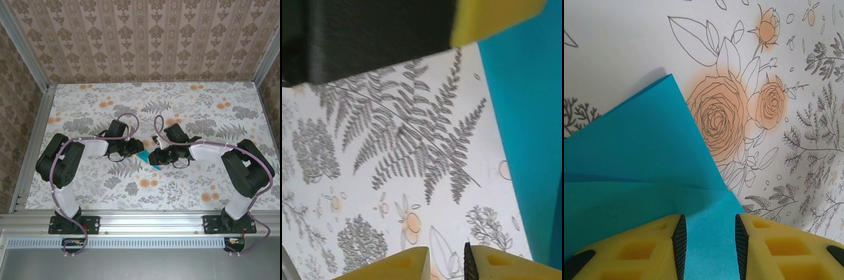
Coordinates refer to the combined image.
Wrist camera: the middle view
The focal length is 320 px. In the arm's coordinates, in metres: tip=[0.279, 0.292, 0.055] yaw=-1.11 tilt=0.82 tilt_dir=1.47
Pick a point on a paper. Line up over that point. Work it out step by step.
Paper: pixel (549, 121)
Where the gripper would land: (521, 225)
Error right in the image ≈ 0.013 m
Error up in the image ≈ 0.039 m
Image right, in the arm's axes = (cos(yaw), sin(yaw)) = (cos(-1.11), sin(-1.11)) = (0.445, -0.896)
Image up, in the arm's axes = (-sin(yaw), cos(yaw)) = (0.896, 0.445)
Move = error right · image right + error up · image up = 0.013 · (0.445, -0.896) + 0.039 · (0.896, 0.445) = (0.041, 0.006) m
Target = tip + move = (0.279, 0.292) + (0.041, 0.006) = (0.320, 0.298) m
Distance to move = √(0.041² + 0.006²) = 0.041 m
Lined up before moving (within 0.02 m)? 0.041 ≥ 0.02, so no
